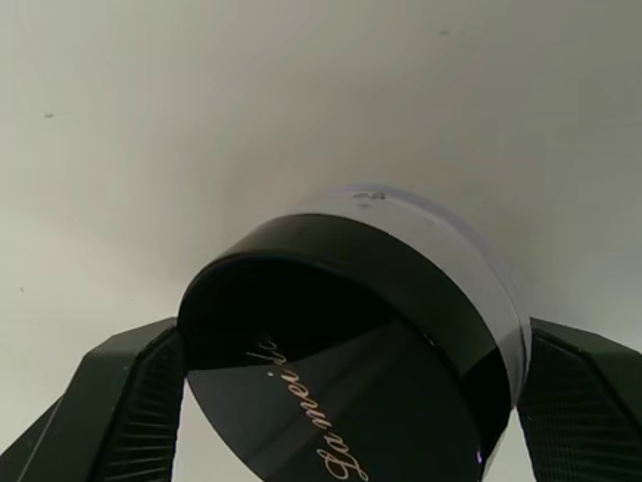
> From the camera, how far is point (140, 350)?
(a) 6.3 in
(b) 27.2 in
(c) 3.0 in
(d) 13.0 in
(c)
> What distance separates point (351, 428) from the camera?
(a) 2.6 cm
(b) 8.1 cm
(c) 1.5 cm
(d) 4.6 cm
(b)
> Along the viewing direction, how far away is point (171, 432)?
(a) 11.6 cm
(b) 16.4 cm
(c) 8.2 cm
(c)
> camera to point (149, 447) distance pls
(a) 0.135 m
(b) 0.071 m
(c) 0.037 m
(b)
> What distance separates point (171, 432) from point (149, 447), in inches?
0.5 in
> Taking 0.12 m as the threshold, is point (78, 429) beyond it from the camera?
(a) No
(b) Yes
(a)
